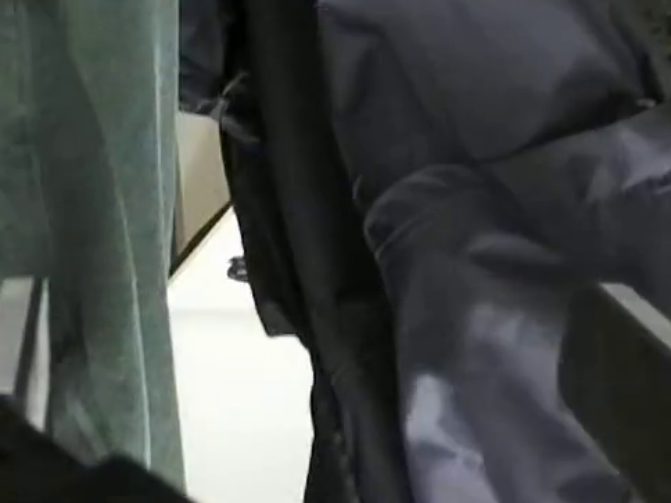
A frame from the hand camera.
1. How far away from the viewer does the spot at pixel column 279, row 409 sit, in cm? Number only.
266.4
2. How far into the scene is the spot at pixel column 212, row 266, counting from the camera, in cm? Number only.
222.2
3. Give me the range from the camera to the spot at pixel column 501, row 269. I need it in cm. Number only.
34.6
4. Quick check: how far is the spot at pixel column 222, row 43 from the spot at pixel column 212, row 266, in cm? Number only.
179.0
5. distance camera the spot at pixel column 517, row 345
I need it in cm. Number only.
34.3
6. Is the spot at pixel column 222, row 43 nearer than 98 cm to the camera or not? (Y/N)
Y
